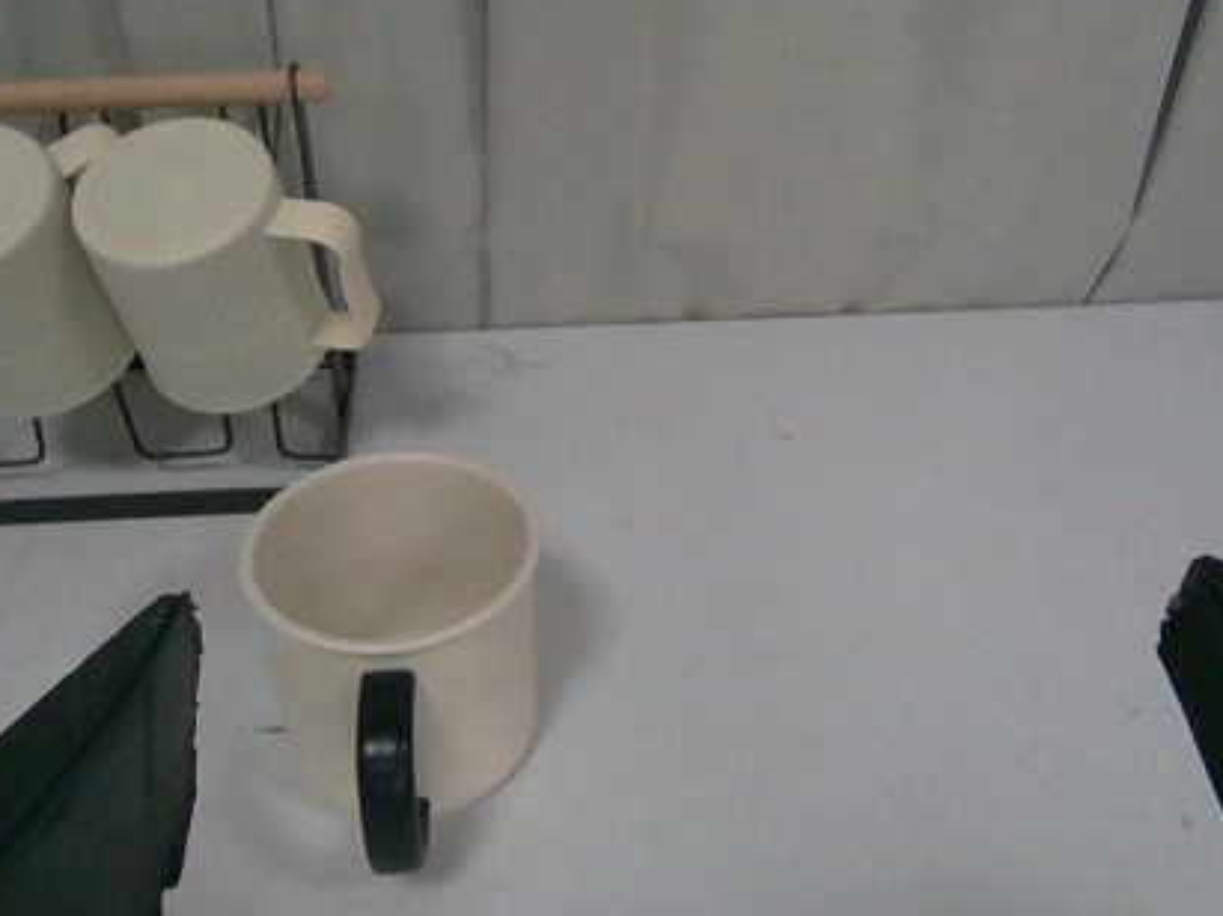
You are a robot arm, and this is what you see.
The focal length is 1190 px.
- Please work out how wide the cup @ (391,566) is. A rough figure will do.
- The real-world width of the cup @ (391,566) is close to 8 cm.
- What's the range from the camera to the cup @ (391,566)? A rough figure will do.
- From the lens, the cup @ (391,566) is about 44 cm away.
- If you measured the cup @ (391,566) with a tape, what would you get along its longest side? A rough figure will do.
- Physically, the cup @ (391,566) is about 12 cm in length.
